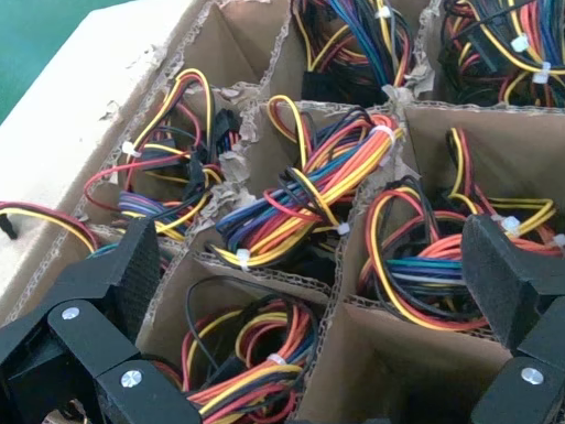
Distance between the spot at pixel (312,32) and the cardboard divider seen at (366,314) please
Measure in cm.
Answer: 19.5 cm.
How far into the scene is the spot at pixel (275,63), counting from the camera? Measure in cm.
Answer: 27.9 cm.
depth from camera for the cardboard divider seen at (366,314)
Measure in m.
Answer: 0.189 m.
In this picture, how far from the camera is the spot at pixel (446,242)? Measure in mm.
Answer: 176 mm.
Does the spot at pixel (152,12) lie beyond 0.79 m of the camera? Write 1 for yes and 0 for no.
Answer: 0
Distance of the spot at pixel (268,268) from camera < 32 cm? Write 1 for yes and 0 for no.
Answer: 1
